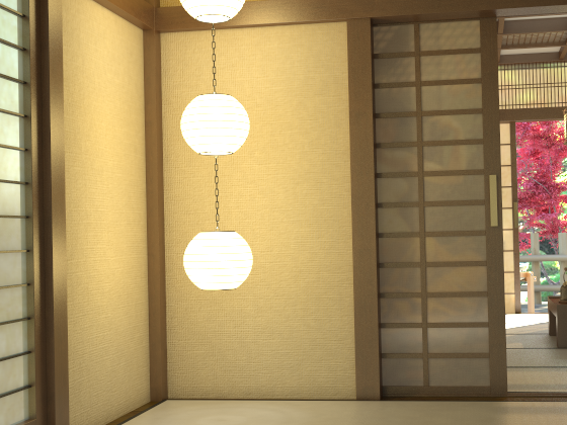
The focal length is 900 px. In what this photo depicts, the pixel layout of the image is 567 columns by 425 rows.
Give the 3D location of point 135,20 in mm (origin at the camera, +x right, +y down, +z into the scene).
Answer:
(-851, -1105, 5235)

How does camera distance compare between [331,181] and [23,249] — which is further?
[331,181]

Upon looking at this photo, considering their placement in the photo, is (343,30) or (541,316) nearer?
(343,30)

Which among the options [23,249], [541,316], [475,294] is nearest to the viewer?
[23,249]

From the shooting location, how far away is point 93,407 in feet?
15.2

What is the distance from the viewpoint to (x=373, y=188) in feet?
17.1

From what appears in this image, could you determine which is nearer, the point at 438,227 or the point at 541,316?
the point at 438,227

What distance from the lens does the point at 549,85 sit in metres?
10.2

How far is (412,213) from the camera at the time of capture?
5.33 m

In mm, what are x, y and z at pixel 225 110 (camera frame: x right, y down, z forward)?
(-295, -520, 4613)

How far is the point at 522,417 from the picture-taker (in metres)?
4.53

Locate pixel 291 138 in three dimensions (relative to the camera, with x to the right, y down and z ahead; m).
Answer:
(0.05, -0.44, 5.37)

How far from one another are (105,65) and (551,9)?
8.29 feet

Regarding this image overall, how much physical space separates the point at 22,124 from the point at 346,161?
1.96 metres

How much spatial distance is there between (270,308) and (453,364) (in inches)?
44.6

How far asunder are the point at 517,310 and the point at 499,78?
2.71 meters

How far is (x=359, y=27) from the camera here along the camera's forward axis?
17.2ft

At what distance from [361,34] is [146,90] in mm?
1338

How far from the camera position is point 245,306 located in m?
5.41

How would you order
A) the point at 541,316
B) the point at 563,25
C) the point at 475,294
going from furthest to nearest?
the point at 541,316 > the point at 563,25 > the point at 475,294

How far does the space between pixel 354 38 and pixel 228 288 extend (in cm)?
168

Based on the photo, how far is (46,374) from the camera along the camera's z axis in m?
4.14

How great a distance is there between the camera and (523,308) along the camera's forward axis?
12133 mm
